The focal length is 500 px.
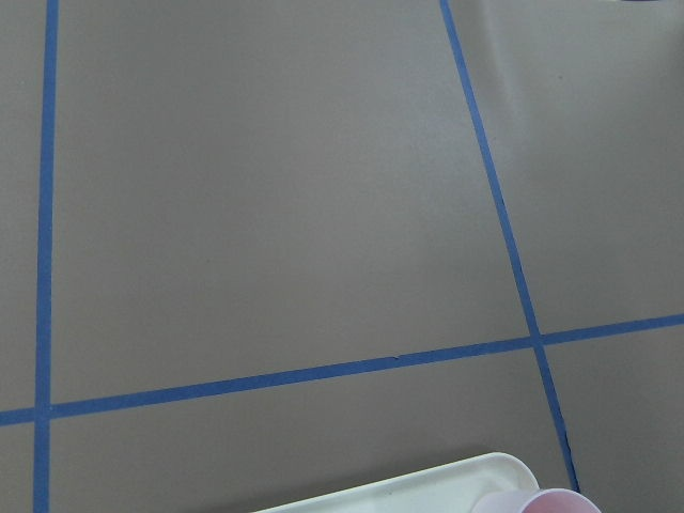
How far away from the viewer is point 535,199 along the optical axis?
496 mm

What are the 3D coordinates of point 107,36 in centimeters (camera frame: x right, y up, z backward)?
(-21.8, 20.6, -45.8)

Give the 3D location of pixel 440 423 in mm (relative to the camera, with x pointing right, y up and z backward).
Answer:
(80, -134, -406)

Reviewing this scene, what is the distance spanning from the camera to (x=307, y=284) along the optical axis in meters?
0.421

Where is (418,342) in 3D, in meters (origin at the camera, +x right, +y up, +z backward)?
(0.065, -0.071, -0.424)

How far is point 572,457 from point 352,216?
0.279m

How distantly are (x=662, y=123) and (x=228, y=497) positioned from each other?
0.591m

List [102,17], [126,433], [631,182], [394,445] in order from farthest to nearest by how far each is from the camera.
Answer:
[631,182] > [102,17] > [394,445] > [126,433]

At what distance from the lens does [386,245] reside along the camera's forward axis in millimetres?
447

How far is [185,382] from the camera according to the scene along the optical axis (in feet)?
1.238

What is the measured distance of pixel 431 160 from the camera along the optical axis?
0.486 m

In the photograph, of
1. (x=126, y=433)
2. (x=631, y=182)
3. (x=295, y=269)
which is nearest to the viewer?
(x=126, y=433)

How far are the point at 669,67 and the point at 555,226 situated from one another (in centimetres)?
29.3

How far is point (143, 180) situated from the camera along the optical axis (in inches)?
16.59

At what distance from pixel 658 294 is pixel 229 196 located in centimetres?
42.4

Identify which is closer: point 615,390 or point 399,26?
point 615,390

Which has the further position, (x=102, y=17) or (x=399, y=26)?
(x=399, y=26)

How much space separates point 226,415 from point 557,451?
27.5cm

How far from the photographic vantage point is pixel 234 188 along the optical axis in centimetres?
43.5

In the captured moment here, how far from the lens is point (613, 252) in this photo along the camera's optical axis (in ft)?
1.621

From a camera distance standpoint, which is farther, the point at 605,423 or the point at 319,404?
the point at 605,423

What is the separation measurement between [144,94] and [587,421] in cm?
48.6

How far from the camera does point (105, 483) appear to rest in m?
0.346
